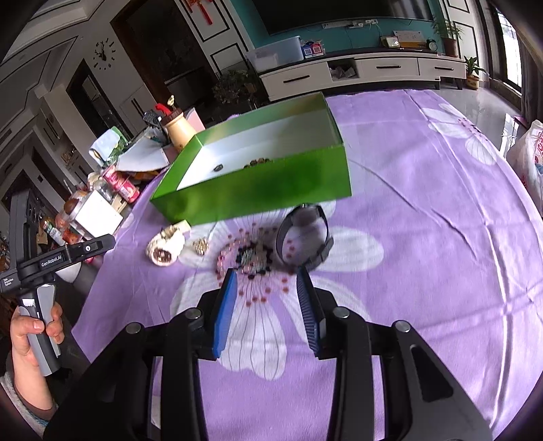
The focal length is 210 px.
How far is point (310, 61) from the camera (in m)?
1.335
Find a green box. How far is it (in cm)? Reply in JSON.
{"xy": [295, 132], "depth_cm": 37.8}
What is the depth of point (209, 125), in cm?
224.1
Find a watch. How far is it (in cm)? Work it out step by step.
Position in the image: (304, 215)
Endpoints: (277, 230), (333, 242)
Apparent size = √((333 − 277)² + (242 − 230)²) = 57 px
Physical size ≈ 5.9 cm
Distance from the camera = focal length × physical size / apparent size = 210 × 5.9 / 57 = 21.7 cm
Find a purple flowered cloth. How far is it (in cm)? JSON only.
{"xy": [438, 230], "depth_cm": 16.2}
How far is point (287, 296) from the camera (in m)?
0.188
